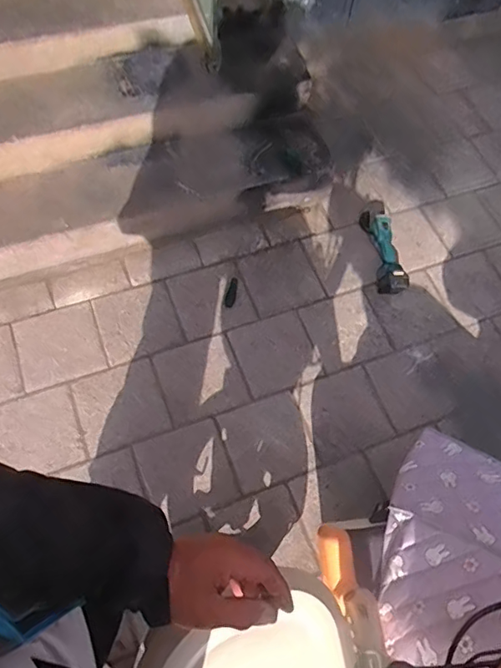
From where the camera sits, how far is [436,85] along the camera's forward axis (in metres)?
2.131

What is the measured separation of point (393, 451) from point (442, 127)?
54.34 inches

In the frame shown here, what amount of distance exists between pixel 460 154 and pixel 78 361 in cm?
165.2

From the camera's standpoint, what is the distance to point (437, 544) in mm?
989

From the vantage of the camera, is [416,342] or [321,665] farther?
[416,342]

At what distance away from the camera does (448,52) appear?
7.141 feet

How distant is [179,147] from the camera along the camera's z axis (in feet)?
5.569

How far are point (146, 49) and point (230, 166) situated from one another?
0.488 m

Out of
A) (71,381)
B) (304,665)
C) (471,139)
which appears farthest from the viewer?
(471,139)

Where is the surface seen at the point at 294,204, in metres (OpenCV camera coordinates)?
(0.160, -0.473, 1.820)

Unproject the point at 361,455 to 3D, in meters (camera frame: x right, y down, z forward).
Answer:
(0.333, 0.363, 1.495)

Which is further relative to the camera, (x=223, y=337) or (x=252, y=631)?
(x=223, y=337)

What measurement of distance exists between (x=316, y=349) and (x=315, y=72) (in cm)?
125.0

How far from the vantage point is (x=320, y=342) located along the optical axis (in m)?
1.625

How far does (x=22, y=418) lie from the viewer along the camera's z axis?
1.462 meters

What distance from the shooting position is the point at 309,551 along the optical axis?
1.354 meters

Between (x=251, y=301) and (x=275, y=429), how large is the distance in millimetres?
438

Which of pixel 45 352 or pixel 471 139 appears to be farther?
pixel 471 139

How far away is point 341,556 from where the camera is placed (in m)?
1.093

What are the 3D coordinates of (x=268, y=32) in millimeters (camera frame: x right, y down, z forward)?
(58, -983, 1628)

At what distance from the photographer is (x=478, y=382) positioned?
1610 mm

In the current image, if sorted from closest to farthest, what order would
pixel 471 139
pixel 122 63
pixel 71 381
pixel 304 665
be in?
pixel 304 665 → pixel 71 381 → pixel 122 63 → pixel 471 139

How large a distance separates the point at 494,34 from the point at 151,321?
2002mm
